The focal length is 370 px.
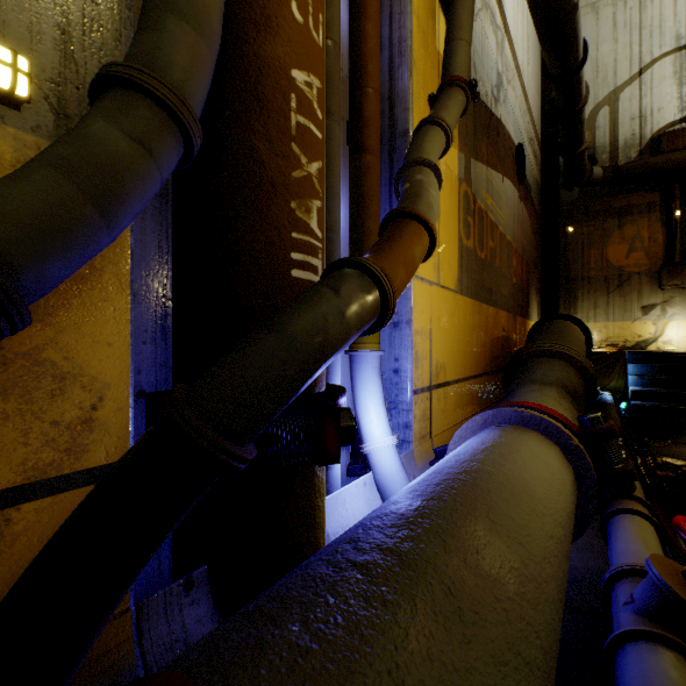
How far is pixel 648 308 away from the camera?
9742 millimetres

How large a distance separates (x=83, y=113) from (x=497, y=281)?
19.8 feet

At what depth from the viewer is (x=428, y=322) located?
3.66m

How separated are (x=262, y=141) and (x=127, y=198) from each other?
749 mm

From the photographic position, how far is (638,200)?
32.4ft

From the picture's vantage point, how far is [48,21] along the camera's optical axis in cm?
116

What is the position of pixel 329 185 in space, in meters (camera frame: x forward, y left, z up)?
(2.41, 0.08, 1.01)

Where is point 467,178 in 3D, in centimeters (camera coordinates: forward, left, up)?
(479, -163, 213)

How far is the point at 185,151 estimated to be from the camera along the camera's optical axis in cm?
129

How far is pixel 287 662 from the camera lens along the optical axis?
0.65 metres

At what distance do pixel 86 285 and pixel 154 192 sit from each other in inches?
14.8

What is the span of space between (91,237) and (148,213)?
3.18ft

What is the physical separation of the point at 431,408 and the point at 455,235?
207 cm

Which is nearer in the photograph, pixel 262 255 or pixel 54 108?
pixel 54 108

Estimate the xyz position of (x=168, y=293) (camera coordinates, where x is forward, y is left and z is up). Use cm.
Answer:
(194, 89, 25)

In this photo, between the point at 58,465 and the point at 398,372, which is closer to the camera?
the point at 58,465

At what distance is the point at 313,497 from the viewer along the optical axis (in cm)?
177

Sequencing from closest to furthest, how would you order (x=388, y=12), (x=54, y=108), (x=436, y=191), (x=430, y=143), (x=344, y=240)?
(x=54, y=108)
(x=436, y=191)
(x=430, y=143)
(x=344, y=240)
(x=388, y=12)

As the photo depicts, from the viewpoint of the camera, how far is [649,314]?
31.9 feet

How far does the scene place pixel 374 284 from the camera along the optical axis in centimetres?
139

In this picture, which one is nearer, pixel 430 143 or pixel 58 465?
pixel 58 465

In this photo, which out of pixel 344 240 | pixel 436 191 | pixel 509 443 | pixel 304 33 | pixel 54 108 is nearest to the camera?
pixel 54 108

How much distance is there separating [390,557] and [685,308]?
39.9 ft
